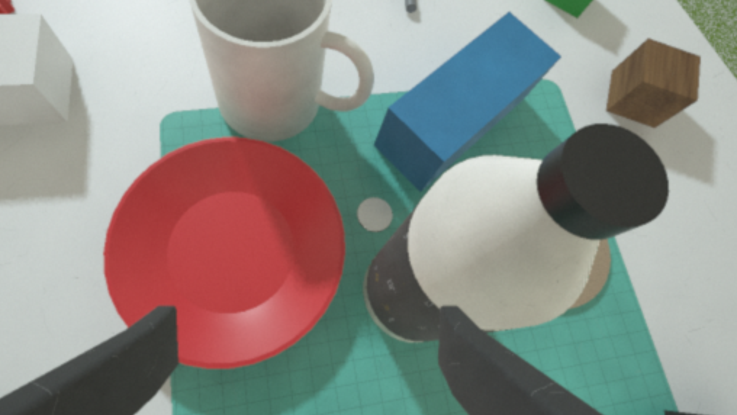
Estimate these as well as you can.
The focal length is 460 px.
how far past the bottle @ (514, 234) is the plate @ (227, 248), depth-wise I'd say 15.7 cm.
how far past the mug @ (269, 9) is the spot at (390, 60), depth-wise I'd say 6.9 cm.
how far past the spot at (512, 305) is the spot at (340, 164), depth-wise I'd say 17.9 cm.
